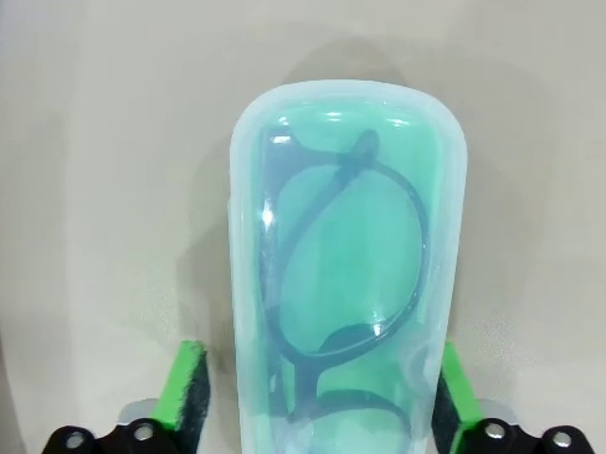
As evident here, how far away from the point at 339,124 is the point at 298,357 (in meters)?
0.07

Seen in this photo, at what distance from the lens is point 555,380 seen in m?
0.15

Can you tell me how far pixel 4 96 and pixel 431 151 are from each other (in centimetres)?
15.2

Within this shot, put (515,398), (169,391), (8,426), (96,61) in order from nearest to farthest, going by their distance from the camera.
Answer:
(169,391), (96,61), (515,398), (8,426)

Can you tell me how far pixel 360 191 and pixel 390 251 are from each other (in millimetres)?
18

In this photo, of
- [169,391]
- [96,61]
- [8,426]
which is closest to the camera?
[169,391]

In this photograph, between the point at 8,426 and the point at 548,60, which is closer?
the point at 548,60

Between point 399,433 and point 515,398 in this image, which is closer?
point 399,433

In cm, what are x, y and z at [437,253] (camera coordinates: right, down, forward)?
(3.7, 0.7, 11.9)

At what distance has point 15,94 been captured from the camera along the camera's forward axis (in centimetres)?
13.9

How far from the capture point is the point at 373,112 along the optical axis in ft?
0.36

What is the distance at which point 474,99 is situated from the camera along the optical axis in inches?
5.16

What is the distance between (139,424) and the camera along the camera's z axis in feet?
0.32

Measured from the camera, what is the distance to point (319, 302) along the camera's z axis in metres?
0.12

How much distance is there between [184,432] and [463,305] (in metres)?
0.10

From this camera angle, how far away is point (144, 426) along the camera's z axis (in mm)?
97

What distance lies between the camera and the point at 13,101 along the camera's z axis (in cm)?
13.9

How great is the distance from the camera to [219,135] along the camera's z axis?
140 mm

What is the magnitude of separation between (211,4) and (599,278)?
167mm

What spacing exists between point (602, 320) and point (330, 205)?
0.12m

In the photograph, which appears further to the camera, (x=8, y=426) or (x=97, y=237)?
(x=8, y=426)

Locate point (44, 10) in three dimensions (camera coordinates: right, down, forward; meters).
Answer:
(-0.094, -0.079, 0.131)

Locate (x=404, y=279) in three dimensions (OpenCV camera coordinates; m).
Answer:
(0.027, 0.014, 0.118)
